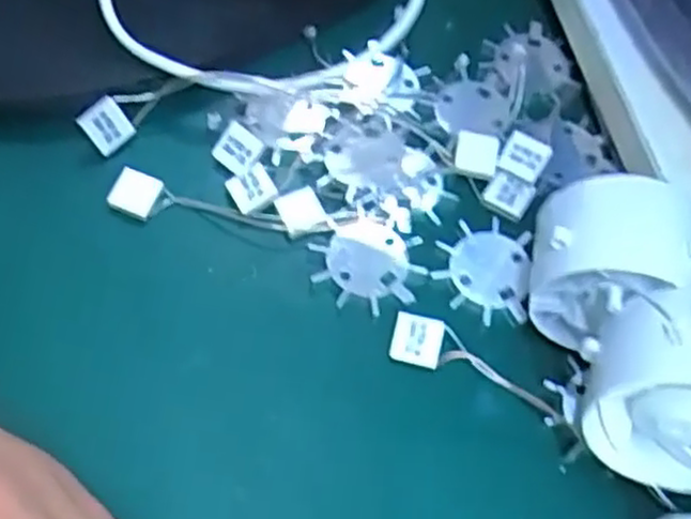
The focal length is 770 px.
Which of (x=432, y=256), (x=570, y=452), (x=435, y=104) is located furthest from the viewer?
(x=435, y=104)

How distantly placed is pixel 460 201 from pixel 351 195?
41mm

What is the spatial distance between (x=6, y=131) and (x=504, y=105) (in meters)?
0.189

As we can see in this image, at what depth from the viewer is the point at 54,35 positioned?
0.294 meters

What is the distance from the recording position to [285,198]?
28.1cm

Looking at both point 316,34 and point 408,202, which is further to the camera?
point 316,34

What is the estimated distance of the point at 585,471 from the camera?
25.1 centimetres

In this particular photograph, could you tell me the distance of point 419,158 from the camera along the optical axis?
11.50 inches

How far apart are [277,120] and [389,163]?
0.045 meters

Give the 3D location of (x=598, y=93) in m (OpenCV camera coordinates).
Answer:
(0.095, -0.062, 0.307)

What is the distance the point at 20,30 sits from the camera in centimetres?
29.6

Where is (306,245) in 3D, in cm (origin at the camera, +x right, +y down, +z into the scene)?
(-1.4, -0.5, 27.7)

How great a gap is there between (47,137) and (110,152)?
23 millimetres

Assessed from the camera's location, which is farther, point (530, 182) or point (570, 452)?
point (530, 182)

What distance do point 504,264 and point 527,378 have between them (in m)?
0.041

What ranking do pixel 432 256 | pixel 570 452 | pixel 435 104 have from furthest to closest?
pixel 435 104
pixel 432 256
pixel 570 452

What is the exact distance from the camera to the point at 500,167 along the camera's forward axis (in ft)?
0.971

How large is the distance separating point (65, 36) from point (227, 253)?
10.5cm

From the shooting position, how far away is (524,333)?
0.891ft

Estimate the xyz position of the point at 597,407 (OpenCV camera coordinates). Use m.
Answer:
(0.072, 0.043, 0.226)

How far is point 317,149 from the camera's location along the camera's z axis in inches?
11.37

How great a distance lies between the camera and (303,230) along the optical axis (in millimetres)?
277

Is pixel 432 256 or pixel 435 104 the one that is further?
pixel 435 104
